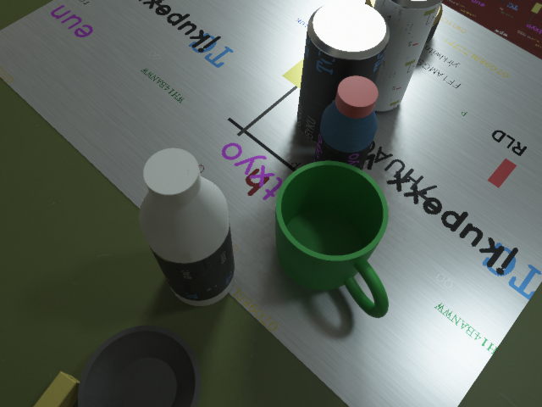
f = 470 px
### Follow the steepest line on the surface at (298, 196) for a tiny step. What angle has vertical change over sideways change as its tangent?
88°

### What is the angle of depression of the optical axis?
62°

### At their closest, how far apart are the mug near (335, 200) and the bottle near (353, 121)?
1.5 cm

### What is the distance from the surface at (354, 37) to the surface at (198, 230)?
20.0 cm

